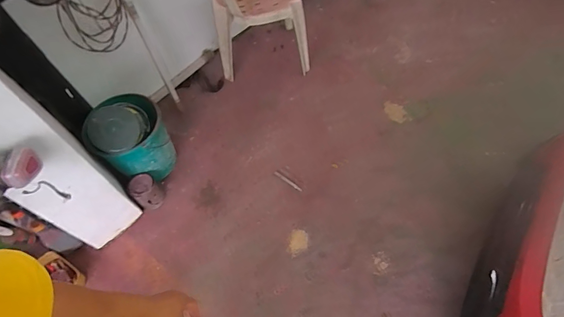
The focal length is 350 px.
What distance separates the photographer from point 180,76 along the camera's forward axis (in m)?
1.85

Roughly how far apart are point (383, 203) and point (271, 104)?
722 millimetres

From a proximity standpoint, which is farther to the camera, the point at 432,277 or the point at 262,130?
the point at 262,130

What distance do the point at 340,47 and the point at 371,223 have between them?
103.3cm

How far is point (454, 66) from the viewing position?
1.83m

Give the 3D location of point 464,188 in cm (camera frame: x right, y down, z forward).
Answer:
(77.3, 12.7, 145.5)

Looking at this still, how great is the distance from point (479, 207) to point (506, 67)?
906 millimetres

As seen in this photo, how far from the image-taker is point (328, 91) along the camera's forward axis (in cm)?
176.1

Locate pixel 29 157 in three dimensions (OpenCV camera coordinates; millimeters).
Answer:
(-671, -3, 918)

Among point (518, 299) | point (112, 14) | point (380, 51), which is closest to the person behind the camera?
point (518, 299)

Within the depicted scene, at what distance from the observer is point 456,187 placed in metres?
1.46

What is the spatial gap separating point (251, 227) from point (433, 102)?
108.6 centimetres

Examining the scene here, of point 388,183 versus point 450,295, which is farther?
point 388,183

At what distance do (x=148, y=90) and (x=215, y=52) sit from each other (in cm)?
44.9

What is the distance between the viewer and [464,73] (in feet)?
5.92

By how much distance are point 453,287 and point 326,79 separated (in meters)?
1.11

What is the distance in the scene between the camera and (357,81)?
181.0 centimetres

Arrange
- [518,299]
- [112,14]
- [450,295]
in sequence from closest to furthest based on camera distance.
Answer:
1. [518,299]
2. [450,295]
3. [112,14]

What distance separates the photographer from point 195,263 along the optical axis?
134.8cm

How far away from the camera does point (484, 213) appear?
4.489ft

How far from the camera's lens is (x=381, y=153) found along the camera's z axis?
156.2cm

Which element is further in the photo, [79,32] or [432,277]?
[79,32]

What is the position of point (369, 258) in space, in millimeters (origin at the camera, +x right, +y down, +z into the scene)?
(336, 381, 1319)
